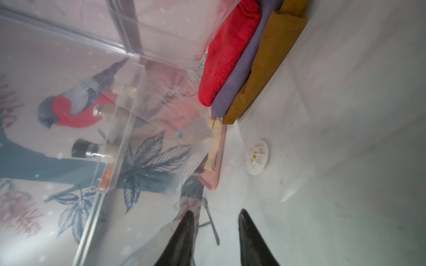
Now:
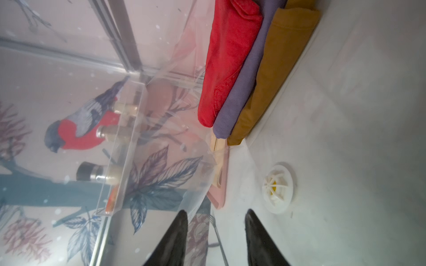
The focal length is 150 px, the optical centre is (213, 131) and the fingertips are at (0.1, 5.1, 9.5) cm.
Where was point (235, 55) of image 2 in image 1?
[235, 45]
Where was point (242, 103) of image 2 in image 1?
[238, 88]
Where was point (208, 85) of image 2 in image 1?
[209, 70]
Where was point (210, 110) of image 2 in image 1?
[210, 91]
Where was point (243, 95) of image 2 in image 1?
[239, 81]
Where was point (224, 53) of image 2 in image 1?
[226, 42]
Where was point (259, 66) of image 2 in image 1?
[254, 57]
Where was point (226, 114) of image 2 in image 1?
[223, 96]
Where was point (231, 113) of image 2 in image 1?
[227, 96]
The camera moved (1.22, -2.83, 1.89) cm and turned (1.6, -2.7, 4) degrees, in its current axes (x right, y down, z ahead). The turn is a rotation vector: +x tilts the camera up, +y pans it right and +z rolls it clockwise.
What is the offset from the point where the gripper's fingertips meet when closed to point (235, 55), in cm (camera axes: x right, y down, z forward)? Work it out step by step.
Match in image 1: (235, 45)
Lens distortion: small, but non-square pixels can throw off triangulation
Depth by eye ≈ 22.7 cm
Right of the camera ≈ 3.3 cm
Down from the camera ≈ -10.8 cm
Offset = (right, down, depth) - fingertips = (3.3, -10.8, 22.7) - (0.1, 5.1, 9.5) = (3.2, -15.9, 13.2) cm
Between the fingers? no
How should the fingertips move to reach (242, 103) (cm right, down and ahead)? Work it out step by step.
Match in image 1: (238, 88)
Lens distortion: small
Corrected for the turn = (238, 88) rotated by (-1.6, 2.7, -4) degrees = (242, 90)
Shift in y = 90 - 103 = -13 px
Pixels from centre = 90 - 131 = -41 px
Depth = (focal length × move down - pixels from centre × move ahead) / shift = (150 × (-2.83) - (-41) × 1.89) / (-13) = (-424.5 - (-77.49)) / (-13) = -347.01 / (-13) = 26.7 cm
Right of the camera ≈ 5.2 cm
Down from the camera ≈ -4.6 cm
Offset = (right, down, depth) - fingertips = (5.2, -4.6, 26.7) - (0.1, 5.1, 9.5) = (5.1, -9.7, 17.2) cm
Between the fingers? no
